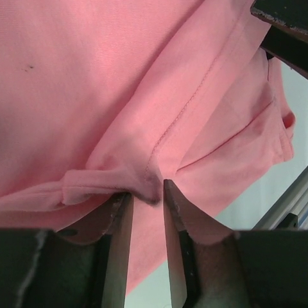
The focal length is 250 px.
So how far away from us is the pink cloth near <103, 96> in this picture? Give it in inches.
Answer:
5.1
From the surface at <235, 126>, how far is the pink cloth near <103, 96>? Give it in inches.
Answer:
4.6
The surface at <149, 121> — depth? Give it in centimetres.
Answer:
14.0
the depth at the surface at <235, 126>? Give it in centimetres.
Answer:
20.3
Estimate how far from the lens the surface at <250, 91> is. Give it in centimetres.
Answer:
20.8
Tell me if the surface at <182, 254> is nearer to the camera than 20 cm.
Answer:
yes
